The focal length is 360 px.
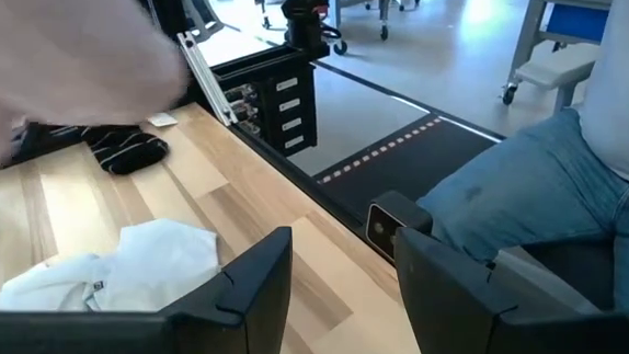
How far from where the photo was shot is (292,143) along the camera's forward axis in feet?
2.38

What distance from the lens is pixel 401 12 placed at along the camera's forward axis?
3652 mm

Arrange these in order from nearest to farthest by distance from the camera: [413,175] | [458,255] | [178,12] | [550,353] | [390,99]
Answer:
[550,353] < [458,255] < [178,12] < [413,175] < [390,99]

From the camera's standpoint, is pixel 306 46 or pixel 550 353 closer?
pixel 550 353

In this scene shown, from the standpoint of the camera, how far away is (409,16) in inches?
139.00

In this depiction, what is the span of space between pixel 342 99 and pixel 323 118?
0.27 meters

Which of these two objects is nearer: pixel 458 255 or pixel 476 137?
pixel 458 255

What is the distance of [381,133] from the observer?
75.07 inches

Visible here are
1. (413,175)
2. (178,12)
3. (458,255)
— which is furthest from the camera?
(413,175)

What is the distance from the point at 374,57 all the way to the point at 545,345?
2909 millimetres

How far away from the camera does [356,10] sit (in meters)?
3.83

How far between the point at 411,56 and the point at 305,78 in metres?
2.31

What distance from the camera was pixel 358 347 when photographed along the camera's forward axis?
246 millimetres

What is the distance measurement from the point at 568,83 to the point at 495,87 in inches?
64.92

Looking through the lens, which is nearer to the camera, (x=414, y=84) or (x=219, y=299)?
(x=219, y=299)

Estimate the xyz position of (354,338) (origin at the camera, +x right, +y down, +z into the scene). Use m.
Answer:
(0.029, 0.116, 0.252)

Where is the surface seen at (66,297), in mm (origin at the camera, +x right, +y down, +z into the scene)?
(-182, 88, 255)

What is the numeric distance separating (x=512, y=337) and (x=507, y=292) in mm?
14

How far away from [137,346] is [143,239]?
31.7 cm

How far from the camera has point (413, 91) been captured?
2.26 m

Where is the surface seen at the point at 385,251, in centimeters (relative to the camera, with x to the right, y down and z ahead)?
(5.8, 6.2, 29.3)

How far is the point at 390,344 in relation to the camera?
0.25 metres

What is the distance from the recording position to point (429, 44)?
9.475 feet
